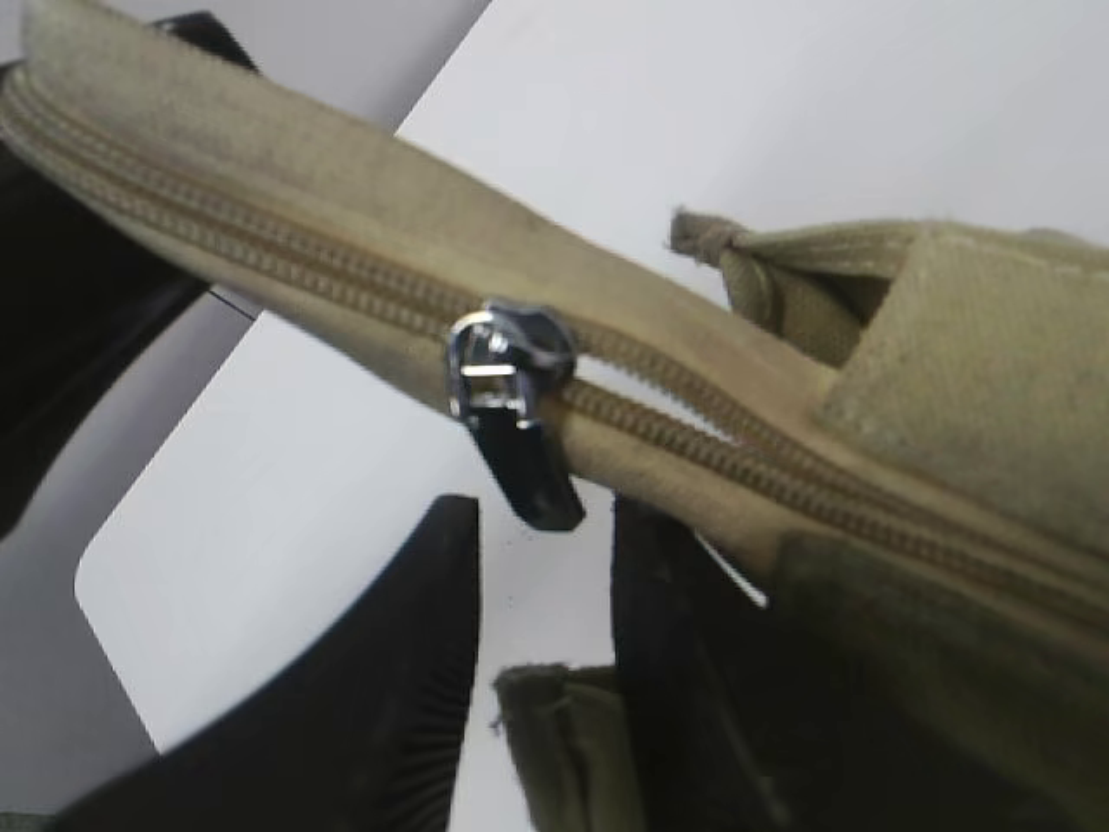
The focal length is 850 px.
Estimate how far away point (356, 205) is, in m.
0.09
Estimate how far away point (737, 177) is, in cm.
37.1
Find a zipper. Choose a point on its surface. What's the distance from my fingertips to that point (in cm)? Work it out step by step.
Where the fingertips would meet: at (550, 562), depth ≈ 12.1 cm
Zipper: at (201, 215), depth ≈ 9.2 cm
Ahead = object depth − fingertip depth = 9.2 − 12.1 = -2.9 cm
Right of the fingertips ≈ -3.7 cm
Down from the fingertips ≈ -4.4 cm
Total distance = √(ahead² + right² + down²) = √((-2.9)² + (-3.7)² + (-4.4)²) = 6.4 cm
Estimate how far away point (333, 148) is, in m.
0.09
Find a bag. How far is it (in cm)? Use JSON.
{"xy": [898, 472], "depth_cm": 9.0}
